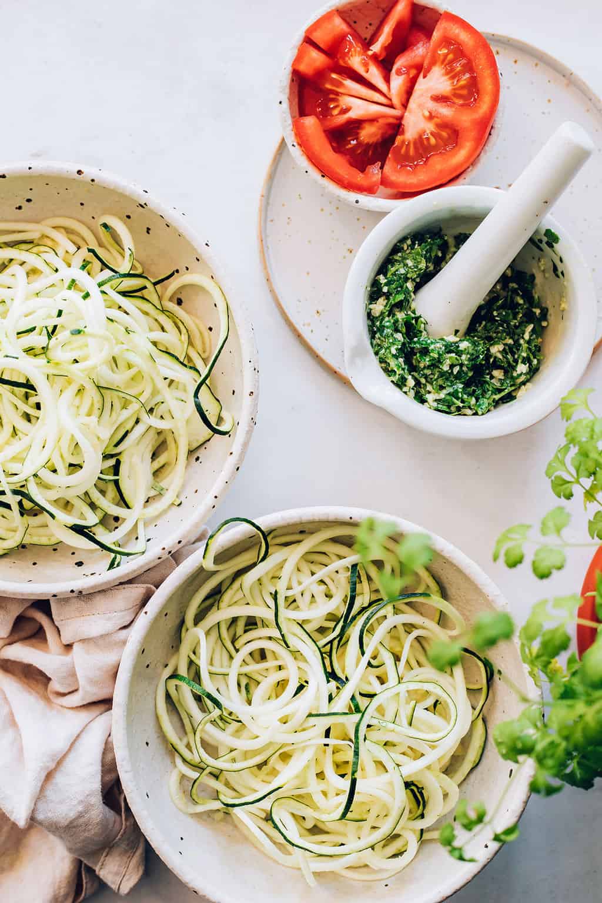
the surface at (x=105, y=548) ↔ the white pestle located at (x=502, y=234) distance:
21.9 centimetres
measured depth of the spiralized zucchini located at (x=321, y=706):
55.2 centimetres
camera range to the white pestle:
53.6 centimetres
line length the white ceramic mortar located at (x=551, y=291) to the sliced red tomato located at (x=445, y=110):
9.6 centimetres
